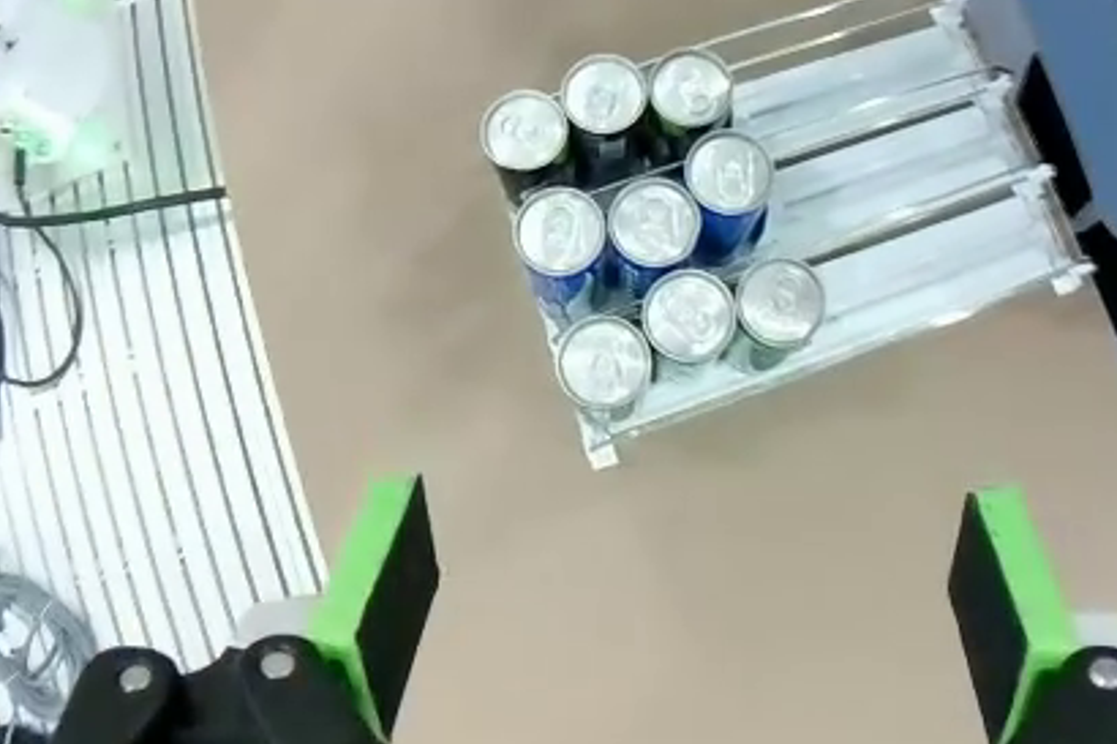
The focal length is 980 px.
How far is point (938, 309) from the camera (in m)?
0.680
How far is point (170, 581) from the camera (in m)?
0.736
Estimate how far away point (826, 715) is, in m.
0.607
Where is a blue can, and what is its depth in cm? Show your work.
Location: (559, 224)
Opposite edges: (518, 256), (603, 256)
Apparent size = 603 − 518 = 85 px
True size ≈ 4.8 cm
Depth = focal length × true size ÷ apparent size = 980 × 4.8 ÷ 85 = 55.3 cm
